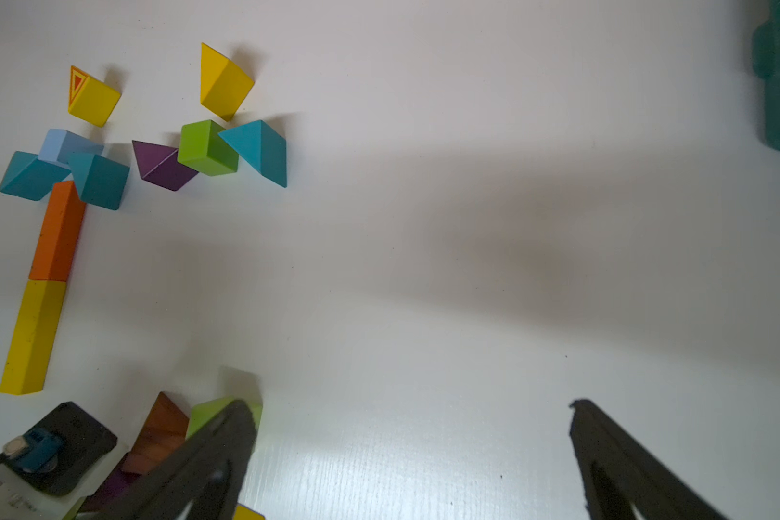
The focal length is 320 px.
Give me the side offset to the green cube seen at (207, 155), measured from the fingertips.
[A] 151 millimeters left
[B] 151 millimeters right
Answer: [A] 151 millimeters left
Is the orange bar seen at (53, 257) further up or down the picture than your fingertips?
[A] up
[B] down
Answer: [A] up
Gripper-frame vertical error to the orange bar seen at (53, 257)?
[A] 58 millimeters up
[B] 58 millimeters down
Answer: [B] 58 millimeters down
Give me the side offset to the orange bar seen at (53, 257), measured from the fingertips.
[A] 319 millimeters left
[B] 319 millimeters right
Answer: [A] 319 millimeters left
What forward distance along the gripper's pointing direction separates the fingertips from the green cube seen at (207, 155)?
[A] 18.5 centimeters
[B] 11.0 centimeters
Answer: [A] 18.5 centimeters
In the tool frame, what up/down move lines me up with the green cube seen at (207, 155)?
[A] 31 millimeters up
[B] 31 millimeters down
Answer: [A] 31 millimeters up
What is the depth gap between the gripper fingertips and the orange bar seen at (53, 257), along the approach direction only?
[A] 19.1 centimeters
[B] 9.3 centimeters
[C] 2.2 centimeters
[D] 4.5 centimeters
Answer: [A] 19.1 centimeters
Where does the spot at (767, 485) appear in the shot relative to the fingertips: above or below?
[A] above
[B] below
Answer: [B] below
